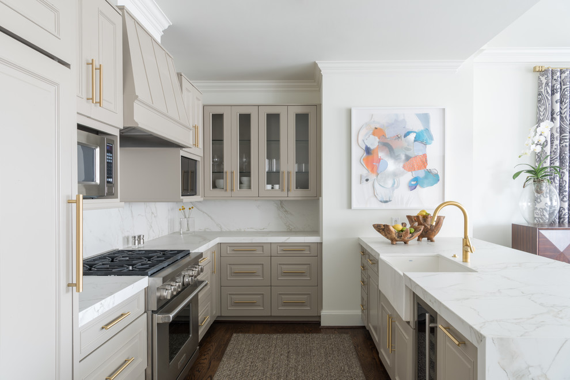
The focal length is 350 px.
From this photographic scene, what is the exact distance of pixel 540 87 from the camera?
12.2 feet

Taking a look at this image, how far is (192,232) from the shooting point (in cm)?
394

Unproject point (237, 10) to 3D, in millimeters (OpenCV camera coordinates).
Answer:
(-331, -1255, 2469)

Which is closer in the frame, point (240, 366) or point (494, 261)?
point (494, 261)

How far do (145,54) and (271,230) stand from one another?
8.30 ft

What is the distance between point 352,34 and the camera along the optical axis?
285cm

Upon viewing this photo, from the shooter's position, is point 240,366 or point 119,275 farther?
point 240,366

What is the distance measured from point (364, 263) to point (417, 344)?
1.50m

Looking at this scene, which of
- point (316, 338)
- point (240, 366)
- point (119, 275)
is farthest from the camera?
point (316, 338)

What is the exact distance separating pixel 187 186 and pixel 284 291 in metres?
1.46

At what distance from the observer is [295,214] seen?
4.18m

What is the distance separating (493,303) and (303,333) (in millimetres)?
2378

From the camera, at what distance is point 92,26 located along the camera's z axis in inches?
65.2

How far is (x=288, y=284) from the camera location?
11.9 feet

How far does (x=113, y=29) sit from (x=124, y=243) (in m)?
1.64

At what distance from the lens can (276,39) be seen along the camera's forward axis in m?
2.94

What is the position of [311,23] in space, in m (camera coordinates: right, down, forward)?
(0.20, -1.25, 2.66)

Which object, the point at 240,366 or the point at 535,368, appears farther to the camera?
the point at 240,366

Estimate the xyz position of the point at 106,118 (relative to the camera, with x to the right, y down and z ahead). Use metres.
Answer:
(-0.87, -0.35, 1.74)

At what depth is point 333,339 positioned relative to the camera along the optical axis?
3219mm

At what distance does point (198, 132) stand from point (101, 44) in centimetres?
176

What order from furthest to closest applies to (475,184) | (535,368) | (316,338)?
(475,184) > (316,338) > (535,368)

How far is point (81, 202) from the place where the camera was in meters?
1.13
